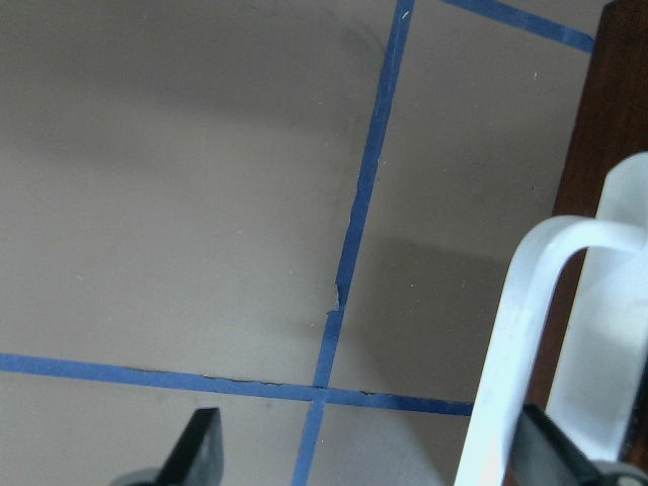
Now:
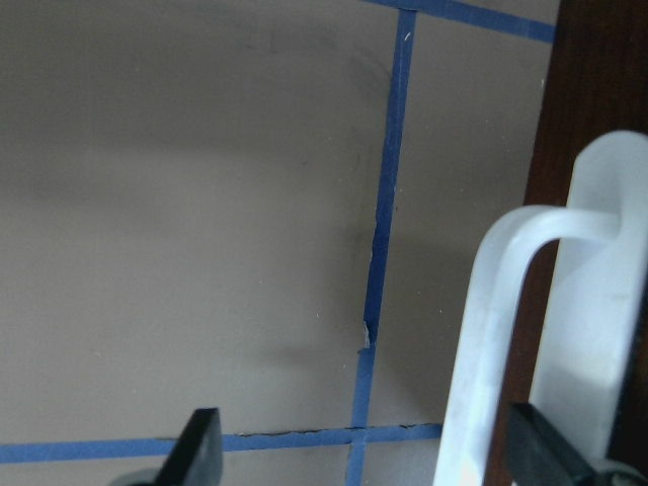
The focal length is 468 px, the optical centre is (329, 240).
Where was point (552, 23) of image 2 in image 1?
[551, 18]
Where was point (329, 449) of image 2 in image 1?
[289, 403]
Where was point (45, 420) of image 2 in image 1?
[24, 334]
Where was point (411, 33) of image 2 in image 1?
[409, 12]
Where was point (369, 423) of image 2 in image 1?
[330, 384]
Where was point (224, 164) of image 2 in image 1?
[216, 115]
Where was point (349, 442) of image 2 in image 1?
[310, 400]
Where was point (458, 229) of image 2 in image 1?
[437, 207]
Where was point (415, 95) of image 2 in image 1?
[407, 72]
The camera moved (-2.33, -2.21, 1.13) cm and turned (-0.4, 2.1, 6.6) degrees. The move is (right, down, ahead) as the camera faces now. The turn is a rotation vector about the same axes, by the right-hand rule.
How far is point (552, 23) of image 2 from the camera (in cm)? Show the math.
Match in image 1: (551, 18)
Lens distortion: small
Without the rotation = (551, 18) rotated by (0.4, -2.1, -6.6) degrees = (504, -5)
Shift in x = 504 - 552 = -48 px
Pixels from centre = 504 - 329 = 175 px
Depth = (focal length * move right - pixels from centre * move ahead) / shift = (468 * (-2.33) - 175 * 1.13) / (-48) = (-1090.44 - 197.75) / (-48) = -1288.19 / (-48) = 26.8 cm
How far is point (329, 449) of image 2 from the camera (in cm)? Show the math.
Match in image 1: (289, 403)
Lens distortion: small
Without the rotation = (289, 403) rotated by (0.4, -2.1, -6.6) degrees = (291, 404)
Shift in y = 404 - 449 = -45 px
Pixels from centre = 404 - 240 = 164 px
Depth = (focal length * move down - pixels from centre * move ahead) / shift = (468 * (-2.21) - 164 * 1.13) / (-45) = (-1034.28 - 185.32) / (-45) = -1219.6 / (-45) = 27.1 cm
